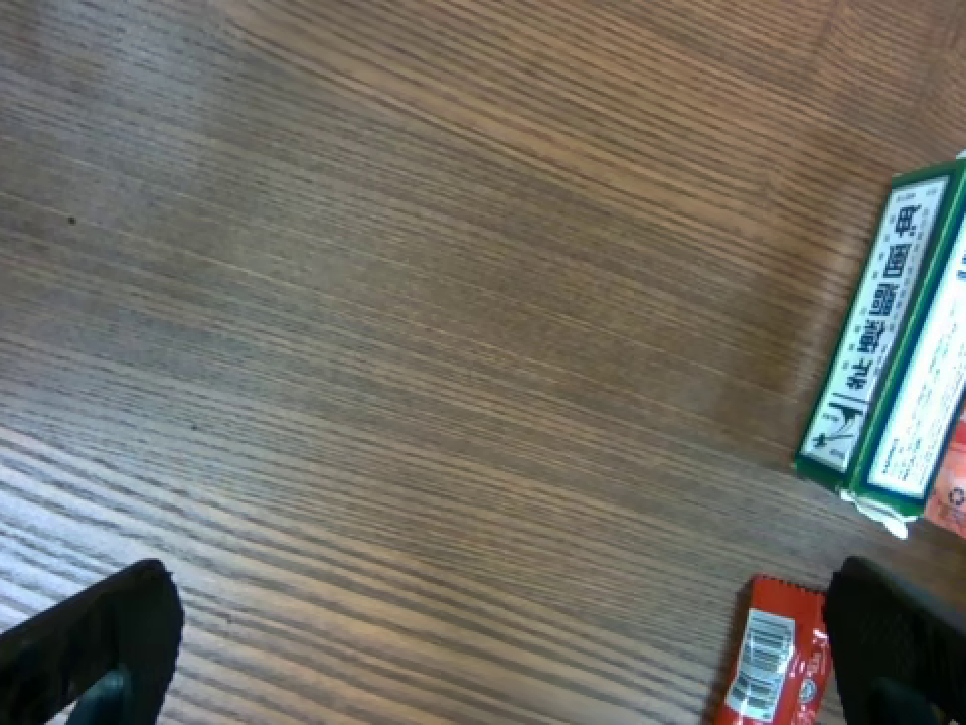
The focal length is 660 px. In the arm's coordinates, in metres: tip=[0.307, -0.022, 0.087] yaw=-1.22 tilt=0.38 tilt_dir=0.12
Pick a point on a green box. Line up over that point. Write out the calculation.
Green box: at (962, 204)
Spot straight below the gripper: (471, 448)
Gap right in the image ~ 0.124 m
Gap up in the image ~ 0.071 m
Image right, in the arm's axes = (cos(yaw), sin(yaw)) = (cos(-1.22), sin(-1.22)) = (0.344, -0.939)
Image up, in the arm's axes = (-sin(yaw), cos(yaw)) = (0.939, 0.344)
Move = gap right * image right + gap up * image up = 0.124 * (0.344, -0.939) + 0.071 * (0.939, 0.344) = (0.109, -0.092) m
Goal = tip + move = (0.307, -0.022) + (0.109, -0.092) = (0.416, -0.114) m
Length of the move = sqrt(0.109**2 + (-0.092)**2) = 0.143 m
Lined up before the move (within 0.02 m)? 0.143 >= 0.02, so no
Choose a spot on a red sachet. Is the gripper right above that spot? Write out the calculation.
Red sachet: at (775, 687)
Spot straight below the gripper: (471, 448)
Gap right in the image ~ 0.095 m
Gap up in the image ~ -0.075 m
Image right, in the arm's axes = (cos(yaw), sin(yaw)) = (cos(-1.22), sin(-1.22)) = (0.344, -0.939)
Image up, in the arm's axes = (-sin(yaw), cos(yaw)) = (0.939, 0.344)
Move = gap right * image right + gap up * image up = 0.095 * (0.344, -0.939) + (-0.075) * (0.939, 0.344) = (-0.038, -0.115) m
Goal = tip + move = (0.307, -0.022) + (-0.038, -0.115) = (0.269, -0.137) m
Length of the move = sqrt((-0.038)**2 + (-0.115)**2) = 0.121 m
Lined up (within 0.02 m)? 0.121 >= 0.02, so no
